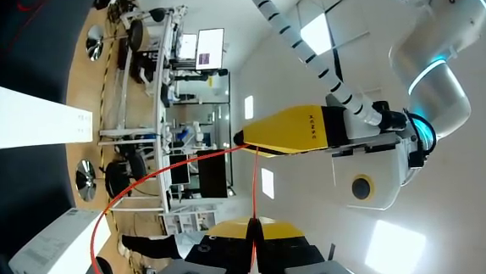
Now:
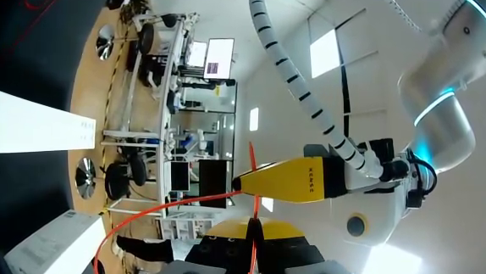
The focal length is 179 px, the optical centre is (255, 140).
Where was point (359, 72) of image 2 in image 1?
[351, 53]
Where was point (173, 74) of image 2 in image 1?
[165, 67]
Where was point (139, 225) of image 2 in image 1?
[143, 222]
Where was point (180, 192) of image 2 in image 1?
[181, 186]
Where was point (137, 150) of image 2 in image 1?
[135, 147]
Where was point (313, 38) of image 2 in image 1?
[303, 23]
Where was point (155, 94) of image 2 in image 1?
[148, 90]
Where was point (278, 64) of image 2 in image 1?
[271, 19]
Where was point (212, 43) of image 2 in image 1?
[202, 34]
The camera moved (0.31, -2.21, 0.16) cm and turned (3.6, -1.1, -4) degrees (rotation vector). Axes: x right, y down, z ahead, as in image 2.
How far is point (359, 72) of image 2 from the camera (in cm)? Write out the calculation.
Match in image 1: (351, 53)
Lens distortion: too large to triangulate
Depth ≈ 160.2 cm
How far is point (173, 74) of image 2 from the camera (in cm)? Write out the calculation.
Match in image 1: (165, 67)
Lens distortion: too large to triangulate
Depth ≈ 171.8 cm
